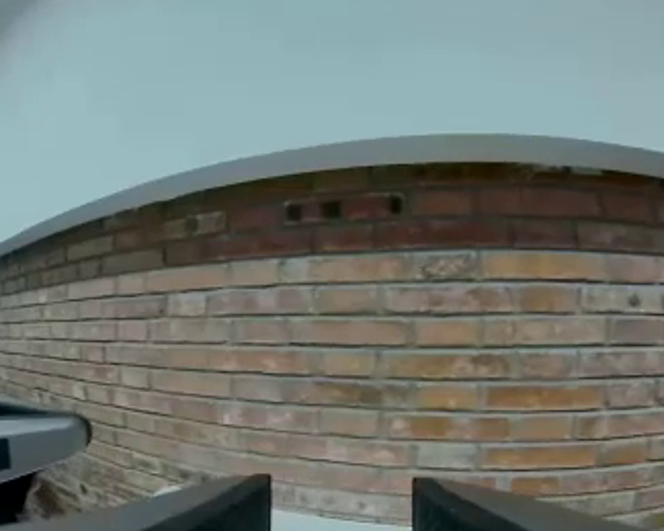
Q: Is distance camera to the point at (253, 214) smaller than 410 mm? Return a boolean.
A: false
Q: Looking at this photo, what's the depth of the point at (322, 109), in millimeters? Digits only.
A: 473
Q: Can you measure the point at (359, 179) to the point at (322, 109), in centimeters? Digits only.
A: 16
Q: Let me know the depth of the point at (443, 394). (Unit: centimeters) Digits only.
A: 50
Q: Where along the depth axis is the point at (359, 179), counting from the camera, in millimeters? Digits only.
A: 593
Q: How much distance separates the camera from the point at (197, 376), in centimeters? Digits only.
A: 62
